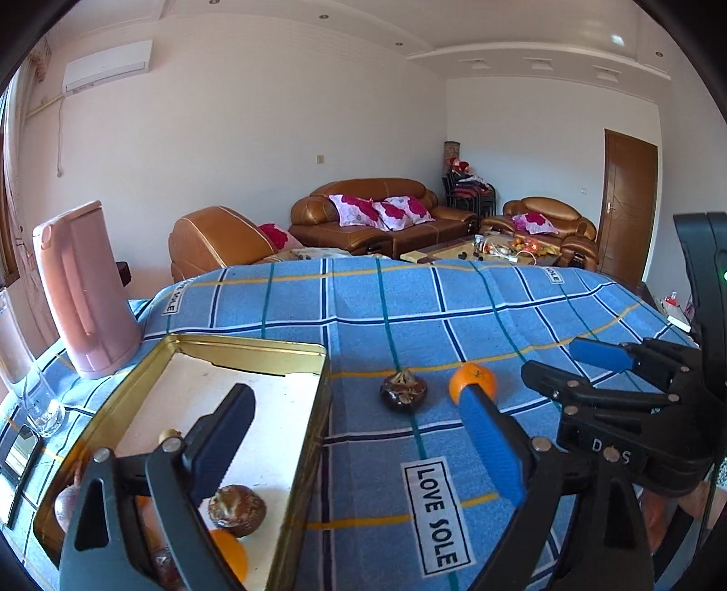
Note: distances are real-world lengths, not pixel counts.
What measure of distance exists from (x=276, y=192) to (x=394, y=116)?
194.0cm

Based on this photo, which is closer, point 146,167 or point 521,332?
point 521,332

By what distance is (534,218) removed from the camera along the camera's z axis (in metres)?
2.669

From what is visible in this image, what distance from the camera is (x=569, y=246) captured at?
7.557 ft

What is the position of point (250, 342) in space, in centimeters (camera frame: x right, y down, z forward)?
(-10.4, 3.1, 26.1)

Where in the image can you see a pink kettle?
[87, 291]

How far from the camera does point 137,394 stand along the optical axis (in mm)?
208

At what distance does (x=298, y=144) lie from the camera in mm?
2339

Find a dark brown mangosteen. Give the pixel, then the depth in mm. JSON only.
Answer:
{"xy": [403, 392], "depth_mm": 233}

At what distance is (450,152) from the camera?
3750mm

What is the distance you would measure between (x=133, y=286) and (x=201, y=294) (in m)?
2.189

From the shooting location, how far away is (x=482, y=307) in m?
0.352

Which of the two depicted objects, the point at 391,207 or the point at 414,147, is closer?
the point at 391,207

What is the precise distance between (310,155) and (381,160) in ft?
3.316

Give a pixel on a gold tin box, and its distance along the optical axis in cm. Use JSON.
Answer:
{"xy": [314, 409], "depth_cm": 18.4}

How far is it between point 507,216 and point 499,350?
3.452 meters

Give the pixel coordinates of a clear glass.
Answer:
[43,409]

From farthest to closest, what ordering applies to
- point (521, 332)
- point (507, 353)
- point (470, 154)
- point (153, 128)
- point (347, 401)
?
point (470, 154) → point (153, 128) → point (521, 332) → point (507, 353) → point (347, 401)

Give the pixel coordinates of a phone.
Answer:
(21, 459)

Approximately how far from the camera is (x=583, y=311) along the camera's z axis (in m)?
0.335

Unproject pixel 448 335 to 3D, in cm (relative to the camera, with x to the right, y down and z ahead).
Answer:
(11.3, 3.0, 32.7)

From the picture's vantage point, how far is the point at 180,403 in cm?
22.9
